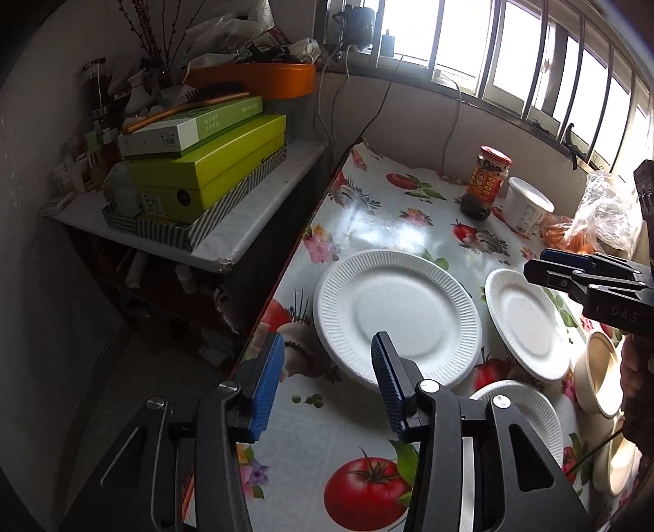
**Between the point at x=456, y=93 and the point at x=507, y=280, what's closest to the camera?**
The point at x=507, y=280, by the look of it.

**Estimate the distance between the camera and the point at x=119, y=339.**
It's roughly 77.6 centimetres from the lens.

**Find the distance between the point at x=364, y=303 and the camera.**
Close to 25.7 centimetres.

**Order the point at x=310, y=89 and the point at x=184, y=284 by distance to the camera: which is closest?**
The point at x=310, y=89 is in front.

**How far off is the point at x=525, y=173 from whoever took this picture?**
It's about 49.3 centimetres away.

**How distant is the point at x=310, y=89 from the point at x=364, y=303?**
The distance is about 51.2 centimetres.

